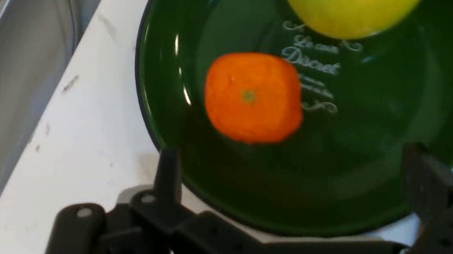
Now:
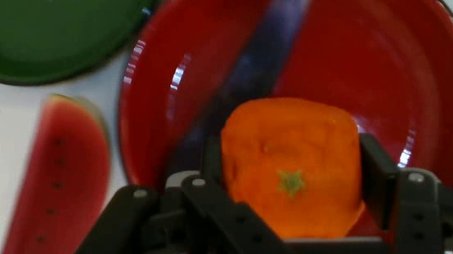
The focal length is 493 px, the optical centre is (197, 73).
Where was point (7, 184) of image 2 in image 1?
out of view
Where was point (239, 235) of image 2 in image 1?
on the gripper
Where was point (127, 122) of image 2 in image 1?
out of view
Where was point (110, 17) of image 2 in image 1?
[388, 145]
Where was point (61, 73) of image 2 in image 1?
[342, 225]
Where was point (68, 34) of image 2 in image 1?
[327, 161]
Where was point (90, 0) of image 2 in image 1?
[357, 119]
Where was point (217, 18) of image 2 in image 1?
out of view
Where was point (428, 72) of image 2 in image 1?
out of view
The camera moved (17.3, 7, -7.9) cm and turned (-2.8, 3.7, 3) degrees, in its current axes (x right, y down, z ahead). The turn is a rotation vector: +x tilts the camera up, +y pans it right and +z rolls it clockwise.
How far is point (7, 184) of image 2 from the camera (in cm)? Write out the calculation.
Same point in image 1: out of view, so can't triangulate
Depth by eye ≈ 41.7 cm
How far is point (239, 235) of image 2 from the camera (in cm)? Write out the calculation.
Same point in image 1: it moves with the camera, so can't triangulate
Depth by eye ≈ 10.3 cm
